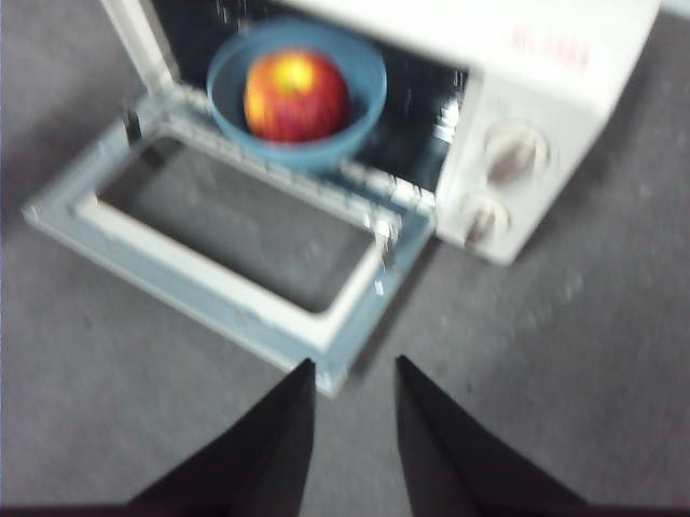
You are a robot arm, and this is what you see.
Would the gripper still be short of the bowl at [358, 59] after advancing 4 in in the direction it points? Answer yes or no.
Yes.
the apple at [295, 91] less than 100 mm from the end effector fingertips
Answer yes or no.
No.
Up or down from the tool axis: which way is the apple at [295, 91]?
Up.
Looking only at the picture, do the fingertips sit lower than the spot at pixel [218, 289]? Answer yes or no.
Yes.
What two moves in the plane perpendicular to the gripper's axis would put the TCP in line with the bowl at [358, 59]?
0.1 in right, then 3.0 in up.
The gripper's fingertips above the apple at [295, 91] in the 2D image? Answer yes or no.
No.
